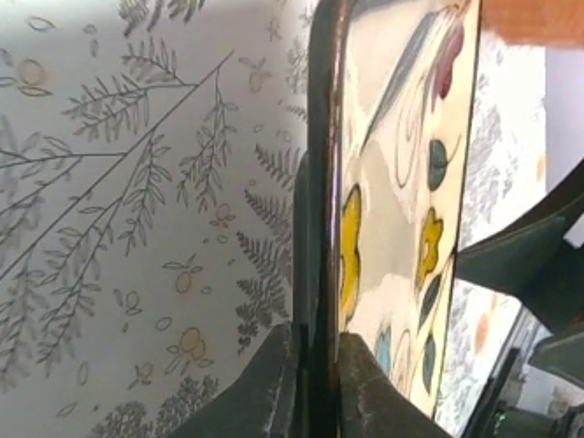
farther from viewpoint point (360, 121) vs point (32, 223): Point (32, 223).
estimated depth of point (358, 381): 10.8 centimetres.
point (56, 130) z-depth: 20.9 centimetres.
point (244, 346) distance from lens: 30.1 centimetres.
point (244, 346) / point (360, 121) distance: 18.4 centimetres.
lens-to-point (151, 235) distance: 24.6 centimetres.
sensor-to-point (495, 295) distance: 63.8 centimetres.
point (358, 381) → point (32, 223) length: 13.2 centimetres.
